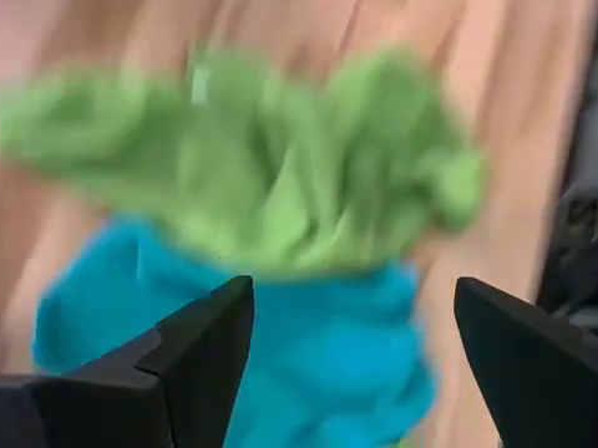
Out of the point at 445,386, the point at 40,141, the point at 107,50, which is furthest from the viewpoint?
the point at 445,386

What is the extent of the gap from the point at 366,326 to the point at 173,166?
169 millimetres

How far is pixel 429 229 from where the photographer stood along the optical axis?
1.015ft

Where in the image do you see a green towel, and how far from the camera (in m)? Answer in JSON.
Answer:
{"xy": [258, 161], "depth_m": 0.265}

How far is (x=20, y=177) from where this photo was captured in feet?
0.806

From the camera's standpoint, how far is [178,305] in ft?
0.814

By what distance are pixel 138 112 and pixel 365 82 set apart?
0.142 meters

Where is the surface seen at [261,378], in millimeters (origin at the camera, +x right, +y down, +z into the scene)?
(-25, 102, 265)

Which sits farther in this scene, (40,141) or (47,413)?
(40,141)

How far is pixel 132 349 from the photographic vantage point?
2.63 inches

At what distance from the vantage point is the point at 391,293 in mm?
283

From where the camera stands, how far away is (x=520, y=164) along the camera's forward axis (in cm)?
33.6

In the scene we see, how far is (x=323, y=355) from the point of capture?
0.895 feet

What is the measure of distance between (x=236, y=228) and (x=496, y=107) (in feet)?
0.815

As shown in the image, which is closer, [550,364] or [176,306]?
[550,364]

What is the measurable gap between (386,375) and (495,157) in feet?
0.657

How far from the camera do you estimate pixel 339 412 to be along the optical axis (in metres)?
0.271

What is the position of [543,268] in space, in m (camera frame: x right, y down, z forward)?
(0.212, 0.038, 0.335)
